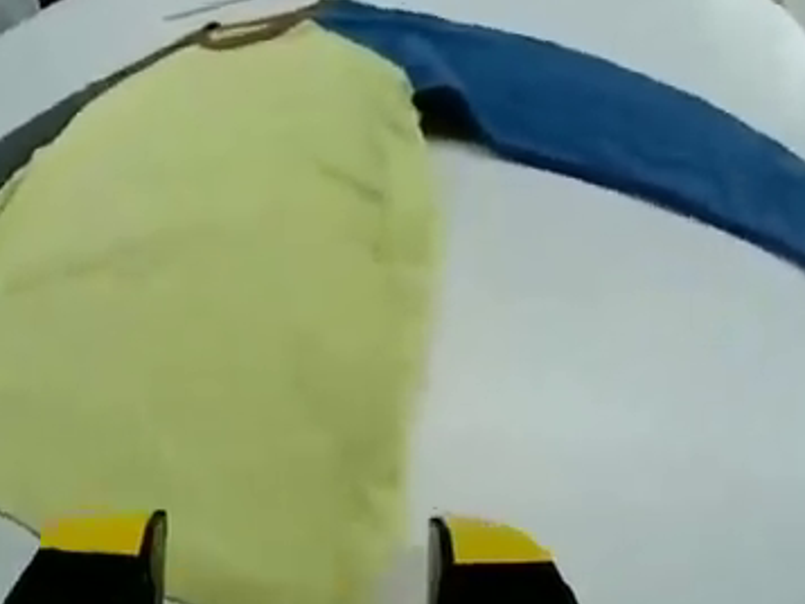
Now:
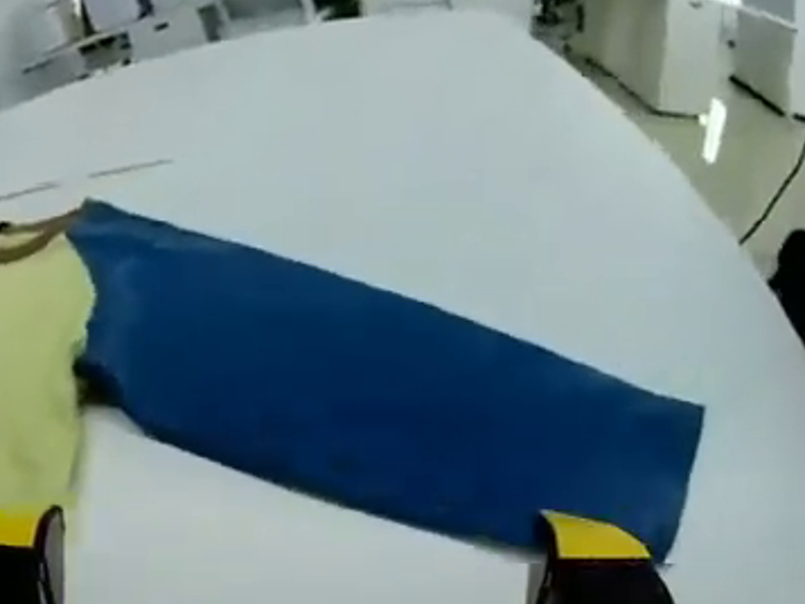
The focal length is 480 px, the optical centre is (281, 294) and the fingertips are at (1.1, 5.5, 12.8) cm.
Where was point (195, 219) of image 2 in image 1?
[459, 17]
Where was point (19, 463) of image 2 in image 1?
[349, 191]
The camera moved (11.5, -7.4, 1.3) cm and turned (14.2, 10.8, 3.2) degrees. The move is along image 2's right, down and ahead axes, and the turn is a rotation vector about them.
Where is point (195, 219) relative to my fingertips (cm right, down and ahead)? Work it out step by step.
Match in image 1: (459, 17)
Lens distortion: too large to triangulate
Depth ≈ 35.2 cm
Right of the camera ≈ -6.5 cm
Down from the camera ≈ -5.6 cm
From the fingertips = (right, down, depth) - fingertips = (-6.5, -5.6, 35.2) - (1.1, 5.5, 12.8) = (-7.6, -11.1, 22.4) cm
If I closed now, would that point be between the fingertips? no
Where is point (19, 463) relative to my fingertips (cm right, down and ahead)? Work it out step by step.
Match in image 1: (349, 191)
Lens distortion: too large to triangulate
Depth ≈ 19.5 cm
Right of the camera ≈ -12.6 cm
Down from the camera ≈ 8.1 cm
From the fingertips = (right, down, depth) - fingertips = (-12.6, 8.1, 19.5) - (1.1, 5.5, 12.8) = (-13.7, 2.6, 6.7) cm
If I closed now, would that point be between the fingertips? no
